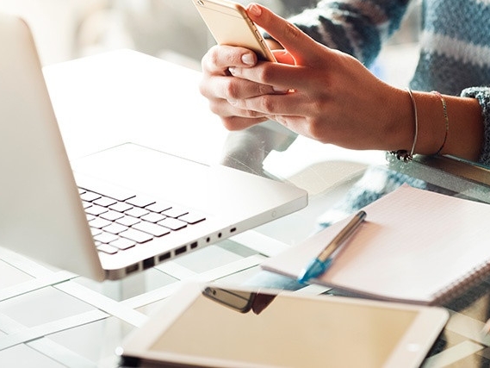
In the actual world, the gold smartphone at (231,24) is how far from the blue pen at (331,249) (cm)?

23.0 cm

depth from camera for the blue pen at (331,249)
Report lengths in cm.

104.8 cm

